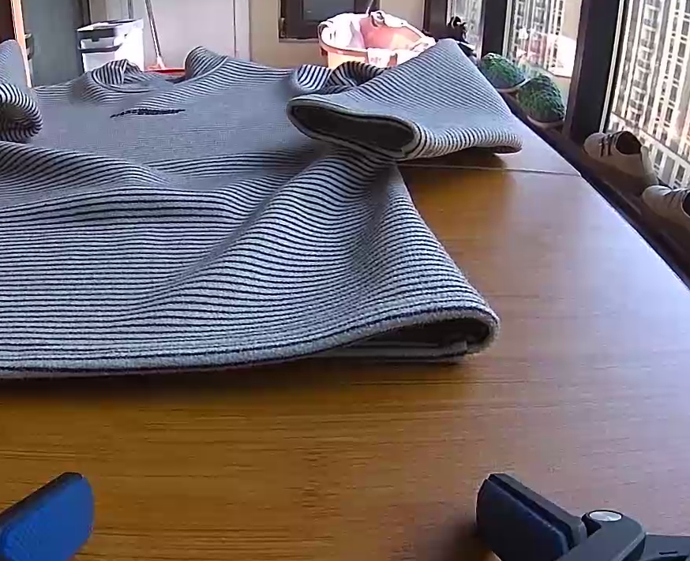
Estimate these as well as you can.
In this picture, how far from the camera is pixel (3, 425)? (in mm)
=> 158
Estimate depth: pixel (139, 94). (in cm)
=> 43.3
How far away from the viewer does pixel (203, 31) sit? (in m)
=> 2.372
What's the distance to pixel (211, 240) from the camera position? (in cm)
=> 24.2
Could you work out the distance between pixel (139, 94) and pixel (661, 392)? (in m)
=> 0.413
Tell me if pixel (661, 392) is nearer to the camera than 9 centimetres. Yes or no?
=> No.
